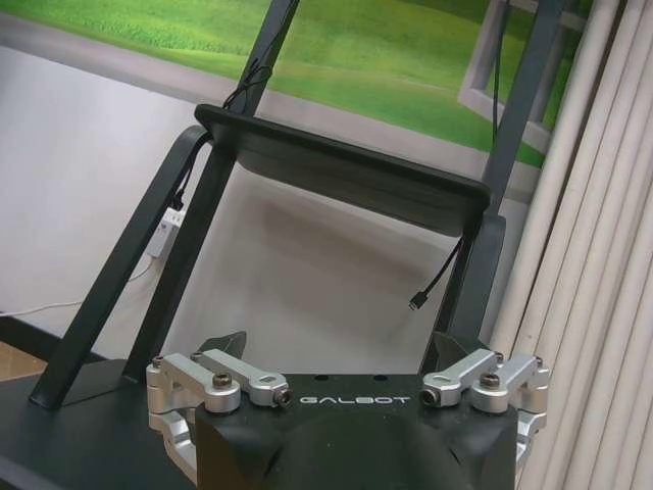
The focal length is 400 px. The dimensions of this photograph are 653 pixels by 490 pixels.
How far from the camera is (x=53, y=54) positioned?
102.3 cm

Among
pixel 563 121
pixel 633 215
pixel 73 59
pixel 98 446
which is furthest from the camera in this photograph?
pixel 73 59

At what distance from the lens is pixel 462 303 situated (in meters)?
0.549

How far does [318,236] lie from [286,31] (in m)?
0.441

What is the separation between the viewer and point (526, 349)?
654 mm

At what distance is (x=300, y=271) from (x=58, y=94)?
77.4cm

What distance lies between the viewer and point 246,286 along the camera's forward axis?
88.3 cm

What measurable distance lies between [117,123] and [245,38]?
375 millimetres

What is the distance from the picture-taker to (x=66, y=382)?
570 millimetres

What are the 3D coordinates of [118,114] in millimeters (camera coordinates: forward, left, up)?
(977, 497, 330)

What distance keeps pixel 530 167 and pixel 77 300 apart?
1.057 metres

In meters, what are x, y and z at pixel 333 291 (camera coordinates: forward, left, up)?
(0.857, -0.026, -0.092)

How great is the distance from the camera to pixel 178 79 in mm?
969

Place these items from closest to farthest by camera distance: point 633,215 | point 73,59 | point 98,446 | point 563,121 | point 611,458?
1. point 98,446
2. point 611,458
3. point 633,215
4. point 563,121
5. point 73,59

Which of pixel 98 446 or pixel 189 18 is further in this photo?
pixel 189 18

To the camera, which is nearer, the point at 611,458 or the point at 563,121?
the point at 611,458

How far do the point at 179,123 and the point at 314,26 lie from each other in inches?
15.66

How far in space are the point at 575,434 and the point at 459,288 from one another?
0.328 metres

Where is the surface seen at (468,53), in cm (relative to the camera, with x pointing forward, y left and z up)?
(88.7, -33.2, 43.7)

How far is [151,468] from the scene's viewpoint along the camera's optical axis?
517mm

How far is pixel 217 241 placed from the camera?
90.4cm

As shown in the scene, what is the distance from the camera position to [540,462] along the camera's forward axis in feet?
2.053

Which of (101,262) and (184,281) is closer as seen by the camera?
(184,281)
